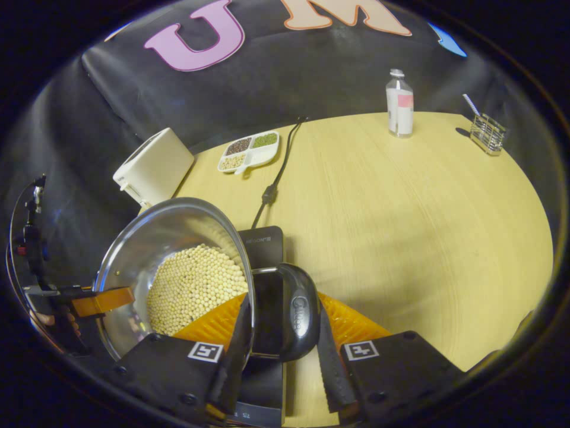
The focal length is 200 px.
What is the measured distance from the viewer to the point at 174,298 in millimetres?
189

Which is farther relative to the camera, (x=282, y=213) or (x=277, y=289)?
(x=282, y=213)

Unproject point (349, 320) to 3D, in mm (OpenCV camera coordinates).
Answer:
(40, 74, 95)

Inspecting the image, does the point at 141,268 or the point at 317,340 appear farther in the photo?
the point at 141,268

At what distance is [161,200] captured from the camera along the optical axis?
41.6 centimetres

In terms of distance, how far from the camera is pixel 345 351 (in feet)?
0.20

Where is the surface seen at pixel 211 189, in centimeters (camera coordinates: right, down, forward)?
(-18.2, -7.0, 44.1)

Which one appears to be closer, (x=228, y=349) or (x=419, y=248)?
(x=228, y=349)

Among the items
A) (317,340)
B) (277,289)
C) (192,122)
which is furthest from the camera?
(192,122)

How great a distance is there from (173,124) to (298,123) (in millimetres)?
421

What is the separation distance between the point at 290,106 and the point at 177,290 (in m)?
0.59

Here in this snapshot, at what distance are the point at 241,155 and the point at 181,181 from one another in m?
0.20

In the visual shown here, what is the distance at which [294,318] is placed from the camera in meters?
0.10

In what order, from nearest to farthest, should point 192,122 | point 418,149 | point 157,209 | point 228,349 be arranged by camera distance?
point 228,349 → point 157,209 → point 418,149 → point 192,122

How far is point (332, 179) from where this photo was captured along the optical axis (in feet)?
1.13

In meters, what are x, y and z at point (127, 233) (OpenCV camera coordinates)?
(-0.222, 0.030, 0.202)

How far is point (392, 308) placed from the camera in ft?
0.59

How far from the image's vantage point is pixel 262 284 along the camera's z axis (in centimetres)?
18.0

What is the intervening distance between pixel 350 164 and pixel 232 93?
42.5cm

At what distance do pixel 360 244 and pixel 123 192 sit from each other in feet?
2.43

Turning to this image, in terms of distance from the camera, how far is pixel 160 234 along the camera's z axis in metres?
0.22

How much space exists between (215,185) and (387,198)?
1.248 ft

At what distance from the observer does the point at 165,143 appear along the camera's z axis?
424 mm
